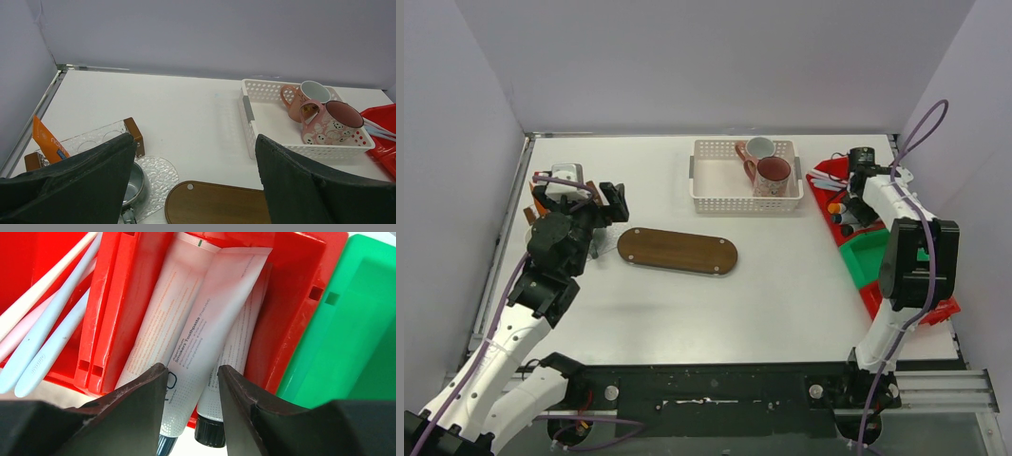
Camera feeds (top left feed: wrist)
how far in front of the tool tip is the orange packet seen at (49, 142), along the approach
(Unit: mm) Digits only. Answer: 78
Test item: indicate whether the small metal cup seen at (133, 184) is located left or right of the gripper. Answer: left
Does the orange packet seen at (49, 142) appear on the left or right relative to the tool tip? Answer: left
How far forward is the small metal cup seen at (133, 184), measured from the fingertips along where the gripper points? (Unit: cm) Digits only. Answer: 5.6
